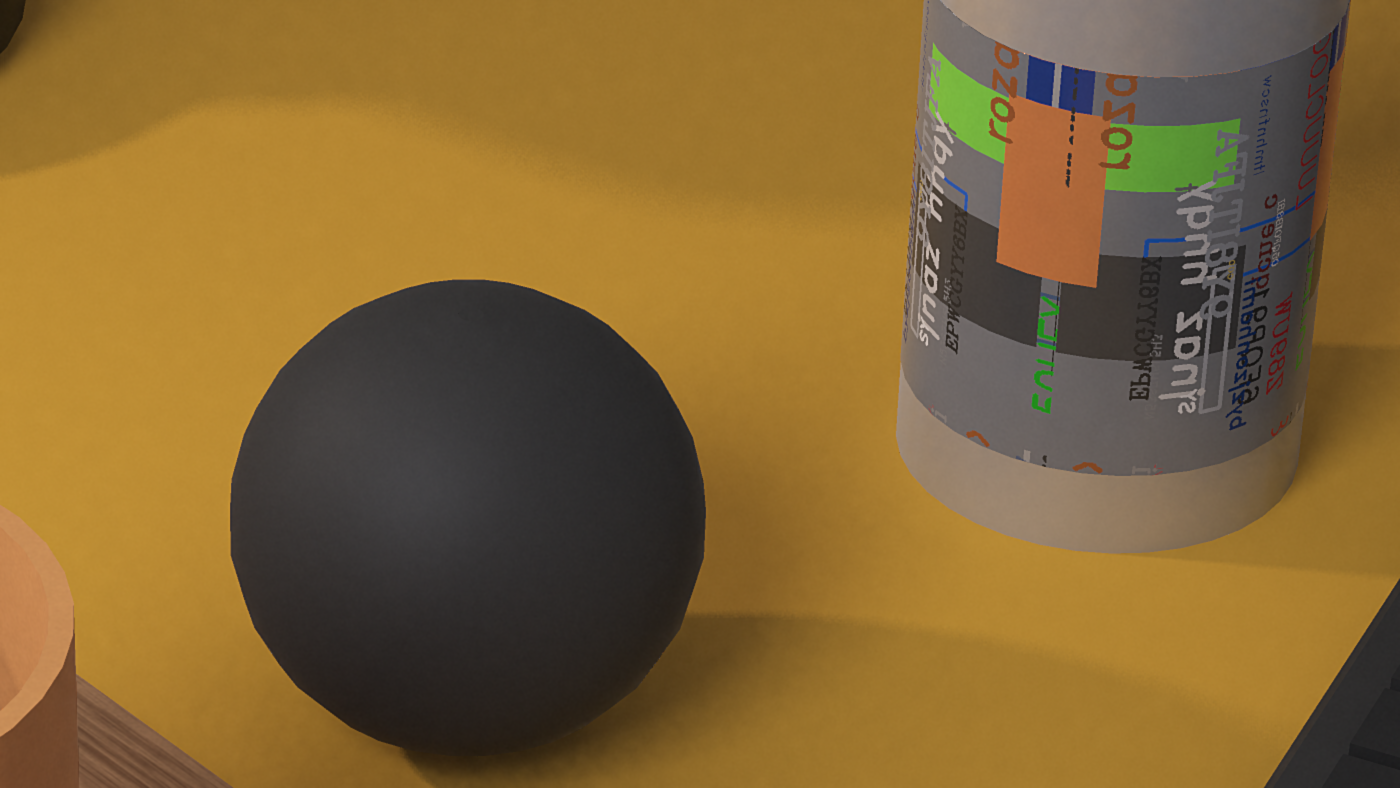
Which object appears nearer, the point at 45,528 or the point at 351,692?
the point at 351,692

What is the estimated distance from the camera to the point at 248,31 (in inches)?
39.93

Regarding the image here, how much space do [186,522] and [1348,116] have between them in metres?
0.250

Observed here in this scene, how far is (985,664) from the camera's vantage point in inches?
33.41

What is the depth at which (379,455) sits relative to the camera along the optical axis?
2.562ft

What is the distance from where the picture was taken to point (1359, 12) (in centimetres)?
103.7

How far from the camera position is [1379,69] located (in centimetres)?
101.8

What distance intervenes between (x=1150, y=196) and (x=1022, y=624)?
7.2cm

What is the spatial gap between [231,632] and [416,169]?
0.148 meters

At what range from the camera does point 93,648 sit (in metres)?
0.844

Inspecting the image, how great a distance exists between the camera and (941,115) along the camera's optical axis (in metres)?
0.856

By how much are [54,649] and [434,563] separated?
0.141 meters

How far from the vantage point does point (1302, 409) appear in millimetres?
892

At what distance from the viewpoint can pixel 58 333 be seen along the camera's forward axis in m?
0.922

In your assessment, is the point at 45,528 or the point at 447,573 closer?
the point at 447,573

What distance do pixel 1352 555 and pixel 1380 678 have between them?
5.7 cm

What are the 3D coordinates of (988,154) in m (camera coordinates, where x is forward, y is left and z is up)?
(0.848, -0.045, 0.037)

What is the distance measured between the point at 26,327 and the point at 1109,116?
201 millimetres

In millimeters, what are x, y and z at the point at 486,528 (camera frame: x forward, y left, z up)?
(778, 31, -19)

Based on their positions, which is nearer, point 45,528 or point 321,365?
point 321,365

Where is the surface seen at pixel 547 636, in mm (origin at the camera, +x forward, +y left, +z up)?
(785, 22, -35)
